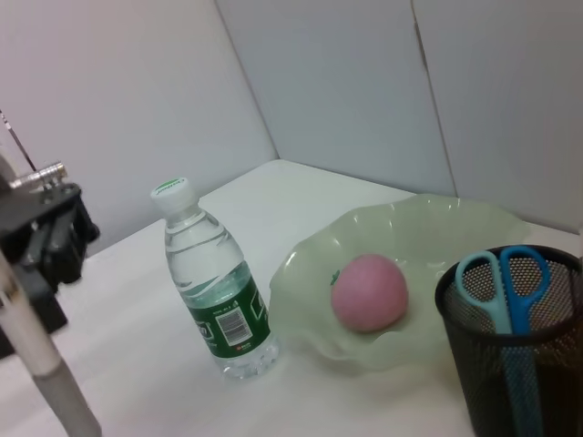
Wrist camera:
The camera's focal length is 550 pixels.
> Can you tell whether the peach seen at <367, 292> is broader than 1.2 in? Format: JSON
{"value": true}
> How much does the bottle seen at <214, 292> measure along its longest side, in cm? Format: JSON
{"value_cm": 18.1}
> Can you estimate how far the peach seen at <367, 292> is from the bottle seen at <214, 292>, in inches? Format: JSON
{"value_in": 4.8}
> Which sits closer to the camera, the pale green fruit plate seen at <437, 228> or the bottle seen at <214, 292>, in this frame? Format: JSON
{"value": "bottle"}
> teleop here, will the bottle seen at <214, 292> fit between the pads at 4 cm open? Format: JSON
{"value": false}
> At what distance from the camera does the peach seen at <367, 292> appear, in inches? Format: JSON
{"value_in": 17.5}
